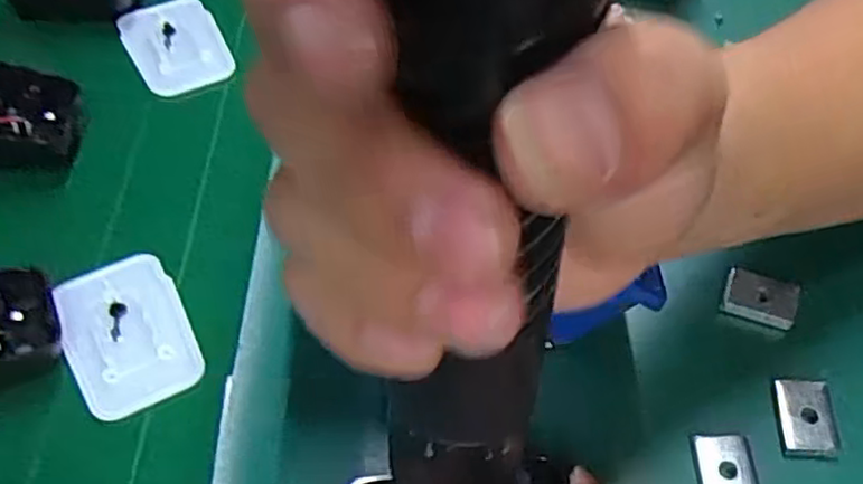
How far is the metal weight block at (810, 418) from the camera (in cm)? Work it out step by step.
Edge pixels: (799, 379), (813, 457)
Actual size ≈ 2.9 cm
Size in pixels = √((813 − 799)² + (457 − 379)²) = 79 px
Focal length ≈ 780 px
Distance = focal length × actual size / size in pixels = 780 × 2.9 / 79 = 28.6 cm
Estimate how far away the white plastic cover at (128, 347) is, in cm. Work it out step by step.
Edge pixels: (100, 269), (153, 406)
Actual size ≈ 5.7 cm
Size in pixels = √((153 − 100)² + (406 − 269)²) = 147 px
Distance = focal length × actual size / size in pixels = 780 × 5.7 / 147 = 30.2 cm
